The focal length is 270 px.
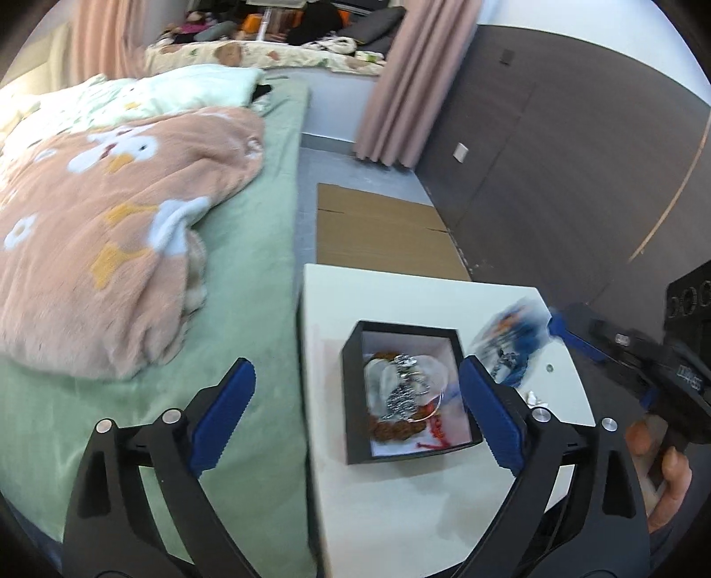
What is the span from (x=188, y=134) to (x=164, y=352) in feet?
1.117

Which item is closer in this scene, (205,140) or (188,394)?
(188,394)

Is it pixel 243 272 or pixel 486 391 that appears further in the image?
pixel 243 272

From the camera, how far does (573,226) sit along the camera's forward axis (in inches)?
25.99

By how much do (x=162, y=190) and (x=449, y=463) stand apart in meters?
0.433

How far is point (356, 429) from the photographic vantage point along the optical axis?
0.628 feet

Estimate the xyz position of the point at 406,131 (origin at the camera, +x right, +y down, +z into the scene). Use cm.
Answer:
(31.5, -94.1, 146.6)

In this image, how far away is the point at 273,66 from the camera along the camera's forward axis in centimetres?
114.0

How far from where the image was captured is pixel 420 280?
1.237 ft

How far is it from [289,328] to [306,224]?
88.1cm

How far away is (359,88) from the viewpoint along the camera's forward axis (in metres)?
1.334

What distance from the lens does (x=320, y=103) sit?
1387 millimetres

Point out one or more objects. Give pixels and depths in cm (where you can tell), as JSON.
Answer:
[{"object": "black box", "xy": [353, 391], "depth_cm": 21.2}, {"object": "silver chain", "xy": [401, 391]}, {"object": "white table", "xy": [399, 511], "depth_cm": 17.7}, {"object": "pink blanket", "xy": [111, 222]}]

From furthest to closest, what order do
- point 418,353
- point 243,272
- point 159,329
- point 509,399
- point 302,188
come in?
point 302,188 → point 243,272 → point 418,353 → point 159,329 → point 509,399

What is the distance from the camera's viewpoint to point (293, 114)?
2.425 feet

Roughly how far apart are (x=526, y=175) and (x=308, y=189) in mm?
998

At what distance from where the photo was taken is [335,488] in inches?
7.15

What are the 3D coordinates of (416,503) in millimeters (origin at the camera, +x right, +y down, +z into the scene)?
(56, 199, 185)
